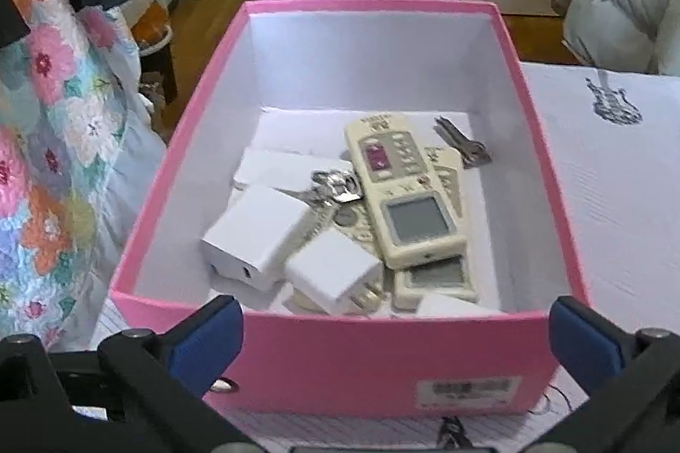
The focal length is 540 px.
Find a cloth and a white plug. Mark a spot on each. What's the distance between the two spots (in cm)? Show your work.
Cloth: at (32, 135), depth: about 88.2 cm
White plug: at (250, 241), depth: about 31.6 cm
Offset across the image: about 63.1 cm
Depth offset = 88.2 - 31.6 = 56.6 cm
Straight-line distance = sqrt(offset across the image^2 + depth offset^2) = sqrt(63.1^2 + 56.6^2) = 84.8 cm
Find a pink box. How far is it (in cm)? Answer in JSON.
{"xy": [294, 71], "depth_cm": 45.8}
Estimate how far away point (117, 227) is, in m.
1.125
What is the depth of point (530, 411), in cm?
27.6
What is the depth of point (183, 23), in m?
2.265
